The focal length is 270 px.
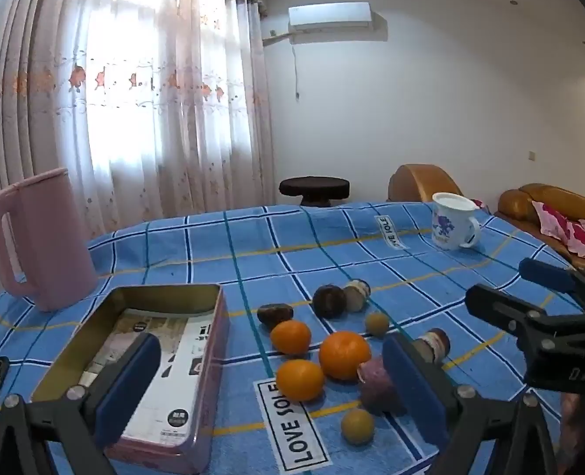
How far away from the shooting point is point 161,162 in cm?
131.5

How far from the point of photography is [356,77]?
7.255 ft

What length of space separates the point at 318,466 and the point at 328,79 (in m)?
2.770

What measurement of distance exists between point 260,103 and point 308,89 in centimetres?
51.5

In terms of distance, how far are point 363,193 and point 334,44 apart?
1.566 metres

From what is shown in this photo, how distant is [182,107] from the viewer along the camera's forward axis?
129.9cm

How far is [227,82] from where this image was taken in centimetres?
180.0

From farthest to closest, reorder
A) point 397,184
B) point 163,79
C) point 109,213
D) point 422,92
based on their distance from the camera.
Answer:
1. point 422,92
2. point 397,184
3. point 163,79
4. point 109,213

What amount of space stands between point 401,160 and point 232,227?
2354 millimetres

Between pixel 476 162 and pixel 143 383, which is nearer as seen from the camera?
pixel 143 383

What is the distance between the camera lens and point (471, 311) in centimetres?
12.2

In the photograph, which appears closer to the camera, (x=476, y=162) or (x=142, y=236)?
(x=142, y=236)

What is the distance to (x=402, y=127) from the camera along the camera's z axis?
227.6cm

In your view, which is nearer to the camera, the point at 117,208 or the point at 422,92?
the point at 117,208

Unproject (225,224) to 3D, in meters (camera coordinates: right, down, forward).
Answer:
(-0.123, -0.025, 0.487)

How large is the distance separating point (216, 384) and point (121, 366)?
150mm

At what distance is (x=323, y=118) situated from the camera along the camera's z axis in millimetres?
2448

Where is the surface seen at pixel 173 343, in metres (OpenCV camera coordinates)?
(-0.129, 0.114, 0.254)

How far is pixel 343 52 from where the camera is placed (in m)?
2.141

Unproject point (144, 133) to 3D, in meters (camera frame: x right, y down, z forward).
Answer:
(-0.741, -0.552, 1.146)

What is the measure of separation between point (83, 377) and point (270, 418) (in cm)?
19.7

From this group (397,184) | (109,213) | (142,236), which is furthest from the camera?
(397,184)

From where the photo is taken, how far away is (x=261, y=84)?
2225 millimetres
